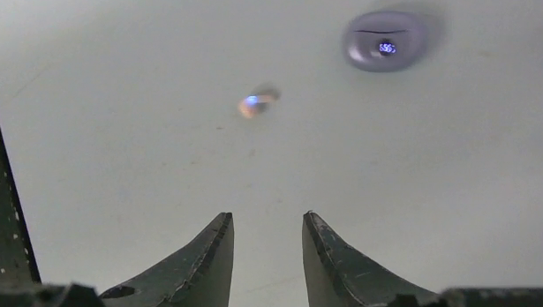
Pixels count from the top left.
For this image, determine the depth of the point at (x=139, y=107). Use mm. 360 millimetres
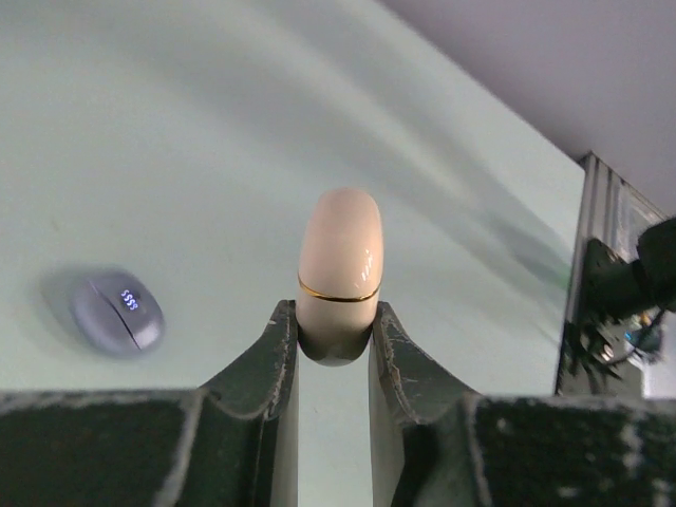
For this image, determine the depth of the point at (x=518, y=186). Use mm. 620 millimetres
